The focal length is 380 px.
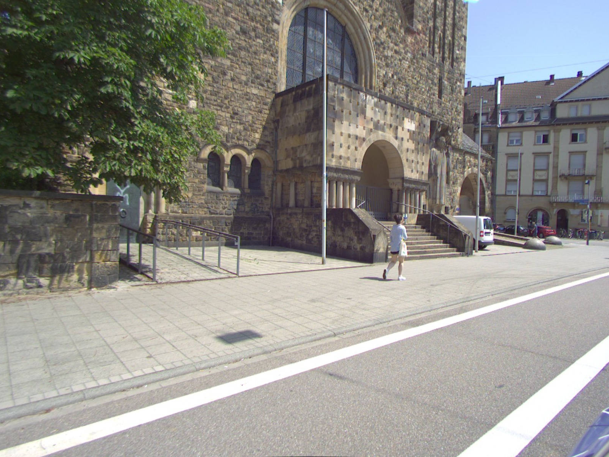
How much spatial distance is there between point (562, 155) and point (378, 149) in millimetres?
46111

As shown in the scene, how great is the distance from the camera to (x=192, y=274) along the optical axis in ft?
29.5

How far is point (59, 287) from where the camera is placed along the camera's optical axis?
680 centimetres

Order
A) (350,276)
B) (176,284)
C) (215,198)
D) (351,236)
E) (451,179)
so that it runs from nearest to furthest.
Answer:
(176,284), (350,276), (351,236), (215,198), (451,179)

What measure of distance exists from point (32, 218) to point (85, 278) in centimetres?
131

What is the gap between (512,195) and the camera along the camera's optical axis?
55.0m

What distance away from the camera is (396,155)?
59.1 feet

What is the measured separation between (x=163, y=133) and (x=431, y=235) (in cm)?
1359

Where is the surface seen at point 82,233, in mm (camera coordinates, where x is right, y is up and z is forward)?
(-4062, -89, 6992)

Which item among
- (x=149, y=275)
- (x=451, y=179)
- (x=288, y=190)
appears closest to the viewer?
(x=149, y=275)

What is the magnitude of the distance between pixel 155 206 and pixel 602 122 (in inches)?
2346

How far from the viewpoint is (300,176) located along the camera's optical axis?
54.7ft

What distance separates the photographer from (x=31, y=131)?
6401mm

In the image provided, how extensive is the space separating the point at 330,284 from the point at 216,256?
5.33 meters

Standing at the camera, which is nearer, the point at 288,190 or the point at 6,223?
the point at 6,223

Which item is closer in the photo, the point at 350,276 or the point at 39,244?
the point at 39,244

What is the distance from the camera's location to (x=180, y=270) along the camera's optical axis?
9.34 metres

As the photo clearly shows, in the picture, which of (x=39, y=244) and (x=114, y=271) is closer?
(x=39, y=244)

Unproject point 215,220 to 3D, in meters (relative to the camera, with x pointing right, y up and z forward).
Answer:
(-3.66, 0.31, 15.64)

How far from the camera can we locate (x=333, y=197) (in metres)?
15.3

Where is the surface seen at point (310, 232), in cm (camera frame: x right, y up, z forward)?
(25, -14, 1552)

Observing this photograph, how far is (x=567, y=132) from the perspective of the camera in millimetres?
51949

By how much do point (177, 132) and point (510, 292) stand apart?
821 cm
